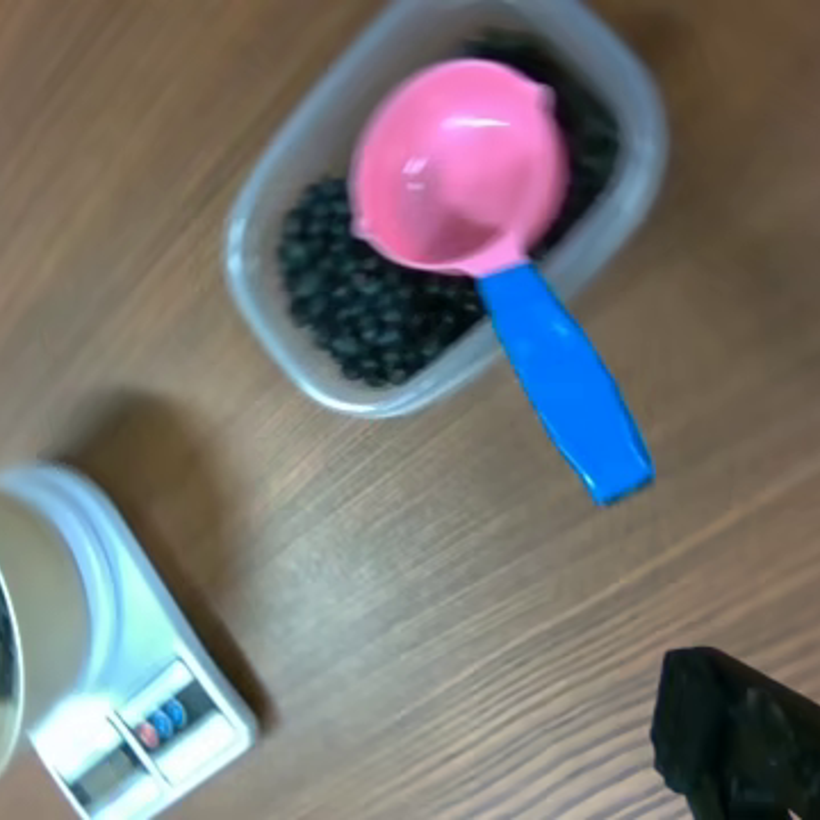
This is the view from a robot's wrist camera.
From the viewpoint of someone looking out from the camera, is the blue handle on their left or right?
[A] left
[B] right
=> [B]
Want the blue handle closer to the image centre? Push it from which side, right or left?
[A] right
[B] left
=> [A]
